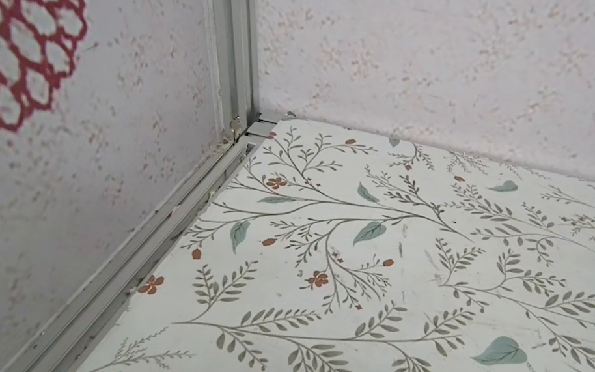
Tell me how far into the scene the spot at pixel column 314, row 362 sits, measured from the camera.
22.6 centimetres
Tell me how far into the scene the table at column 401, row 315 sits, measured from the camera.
25.2 centimetres
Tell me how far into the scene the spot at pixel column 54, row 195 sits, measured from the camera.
30.2 centimetres
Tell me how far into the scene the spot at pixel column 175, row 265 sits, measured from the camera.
28.6 centimetres
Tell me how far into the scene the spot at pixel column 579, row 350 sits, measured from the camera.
23.2 centimetres
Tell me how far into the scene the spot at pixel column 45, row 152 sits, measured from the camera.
29.2 centimetres
